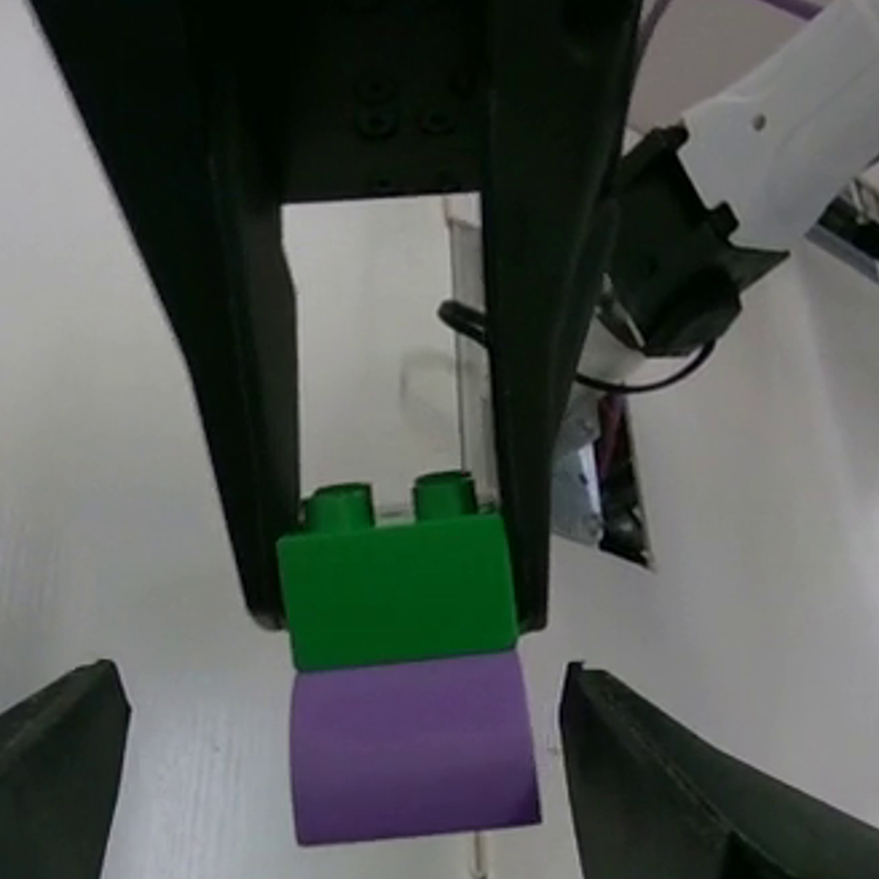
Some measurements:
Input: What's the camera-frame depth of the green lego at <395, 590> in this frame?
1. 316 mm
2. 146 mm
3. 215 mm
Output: 2
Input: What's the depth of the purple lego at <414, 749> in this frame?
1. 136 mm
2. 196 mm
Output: 1
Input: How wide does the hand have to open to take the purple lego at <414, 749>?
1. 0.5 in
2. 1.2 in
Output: 2
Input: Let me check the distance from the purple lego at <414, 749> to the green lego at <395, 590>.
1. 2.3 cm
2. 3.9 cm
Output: 1
